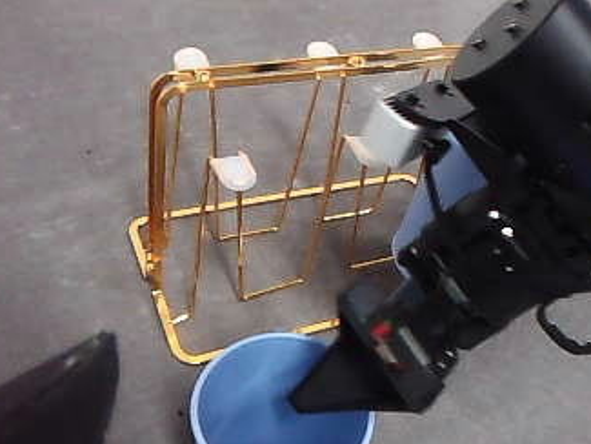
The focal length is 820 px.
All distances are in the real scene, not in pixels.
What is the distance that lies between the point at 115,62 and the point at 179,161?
0.13m

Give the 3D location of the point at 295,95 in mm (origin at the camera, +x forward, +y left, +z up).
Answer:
(737, 0, 113)

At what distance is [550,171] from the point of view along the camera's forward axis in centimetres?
31.6

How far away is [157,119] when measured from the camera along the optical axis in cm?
46.8

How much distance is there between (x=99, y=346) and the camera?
0.421ft

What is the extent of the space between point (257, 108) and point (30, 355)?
29.1 centimetres

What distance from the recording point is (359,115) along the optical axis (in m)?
0.73

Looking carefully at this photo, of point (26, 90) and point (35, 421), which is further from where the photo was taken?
point (26, 90)

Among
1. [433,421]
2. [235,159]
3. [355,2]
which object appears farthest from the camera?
[355,2]

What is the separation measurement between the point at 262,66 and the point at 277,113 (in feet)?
0.85

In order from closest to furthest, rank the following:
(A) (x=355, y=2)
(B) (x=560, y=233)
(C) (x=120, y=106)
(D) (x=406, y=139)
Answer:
(B) (x=560, y=233) → (D) (x=406, y=139) → (C) (x=120, y=106) → (A) (x=355, y=2)

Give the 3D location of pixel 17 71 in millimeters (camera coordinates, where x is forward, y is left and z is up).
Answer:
(711, 227, 124)

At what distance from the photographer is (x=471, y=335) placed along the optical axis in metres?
0.37

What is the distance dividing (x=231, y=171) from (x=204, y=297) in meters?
0.15

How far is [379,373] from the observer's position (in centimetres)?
38.5

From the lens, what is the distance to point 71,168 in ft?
2.11

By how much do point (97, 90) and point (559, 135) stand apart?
48.9 cm

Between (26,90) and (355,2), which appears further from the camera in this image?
(355,2)

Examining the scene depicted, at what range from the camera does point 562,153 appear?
30.7 centimetres

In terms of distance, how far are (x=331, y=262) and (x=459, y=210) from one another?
0.26 metres

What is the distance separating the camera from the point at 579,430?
52.1 cm

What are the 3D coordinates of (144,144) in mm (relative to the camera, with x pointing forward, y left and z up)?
(670, 118, 61)

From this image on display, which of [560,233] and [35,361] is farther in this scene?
[35,361]
